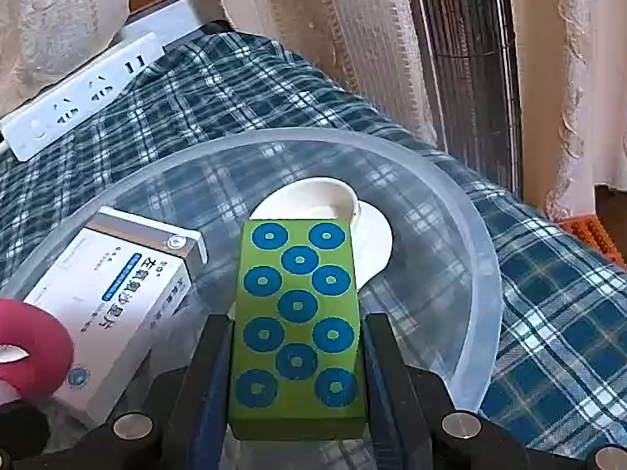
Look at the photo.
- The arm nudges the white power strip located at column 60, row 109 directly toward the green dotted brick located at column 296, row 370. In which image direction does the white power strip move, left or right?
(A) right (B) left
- A
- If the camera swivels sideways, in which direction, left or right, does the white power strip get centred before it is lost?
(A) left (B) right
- A
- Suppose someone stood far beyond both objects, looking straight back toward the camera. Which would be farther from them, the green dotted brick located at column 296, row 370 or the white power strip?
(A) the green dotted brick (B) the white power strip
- A
